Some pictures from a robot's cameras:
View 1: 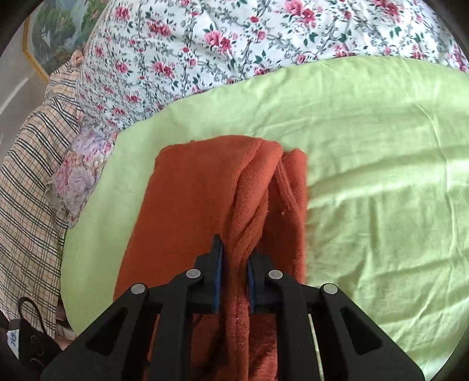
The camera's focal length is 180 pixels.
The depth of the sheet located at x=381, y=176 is 4.6 in.
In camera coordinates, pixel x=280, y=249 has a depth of 5.0 in.
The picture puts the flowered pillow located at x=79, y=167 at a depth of 20.9 in.
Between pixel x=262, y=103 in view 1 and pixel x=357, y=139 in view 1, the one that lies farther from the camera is pixel x=262, y=103 in view 1.
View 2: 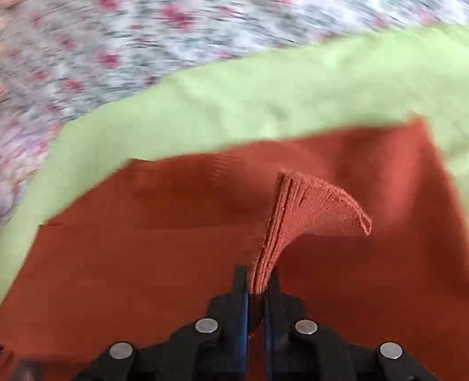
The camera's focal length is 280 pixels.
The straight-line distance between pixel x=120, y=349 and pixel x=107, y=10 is 17.8 in.
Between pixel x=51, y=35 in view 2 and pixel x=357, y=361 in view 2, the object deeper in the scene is pixel x=51, y=35 in view 2.
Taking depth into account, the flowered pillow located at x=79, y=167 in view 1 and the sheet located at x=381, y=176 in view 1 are 34.0 in apart.
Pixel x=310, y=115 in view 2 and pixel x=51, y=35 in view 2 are 19.8 in apart.
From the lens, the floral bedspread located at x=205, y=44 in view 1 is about 9.1 in away.
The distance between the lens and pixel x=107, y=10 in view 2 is 12.9 in.
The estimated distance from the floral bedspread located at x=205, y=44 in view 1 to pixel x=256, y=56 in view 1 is 3.6 in.
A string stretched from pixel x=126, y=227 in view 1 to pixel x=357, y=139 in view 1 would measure 15.7 in.
